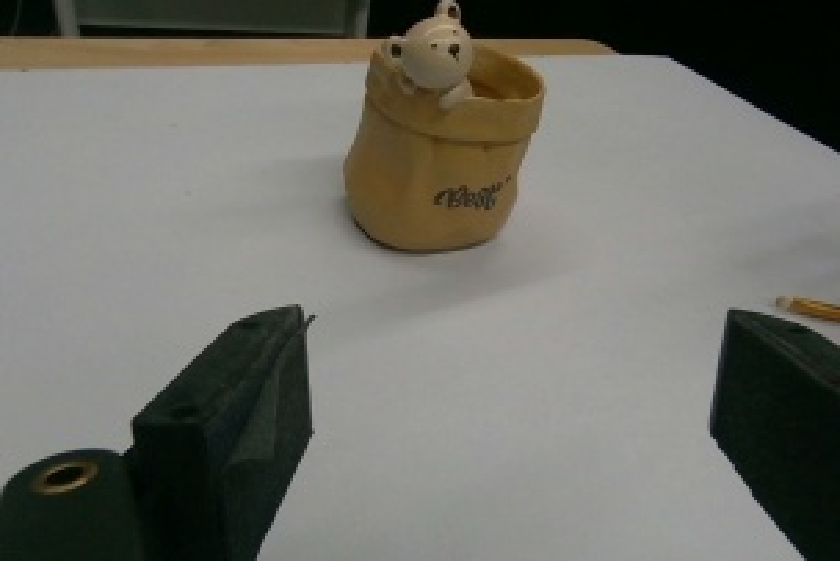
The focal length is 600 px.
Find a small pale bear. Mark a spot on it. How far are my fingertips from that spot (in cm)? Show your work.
Where the fingertips would meet: pixel (504, 358), depth ≈ 11.4 cm
Small pale bear: pixel (429, 53), depth ≈ 21.8 cm
Ahead = object depth - fingertip depth = 21.8 - 11.4 = 10.4 cm
Right of the fingertips ≈ -1.8 cm
Down from the fingertips ≈ -10.4 cm
Distance = sqrt(ahead^2 + right^2 + down^2) = sqrt(10.4^2 + (-1.8)^2 + (-10.4)^2) = 14.8 cm
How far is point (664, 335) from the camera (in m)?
0.284
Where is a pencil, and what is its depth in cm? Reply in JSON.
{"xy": [797, 305], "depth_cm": 32.3}
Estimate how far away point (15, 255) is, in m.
0.229
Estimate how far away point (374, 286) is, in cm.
26.4
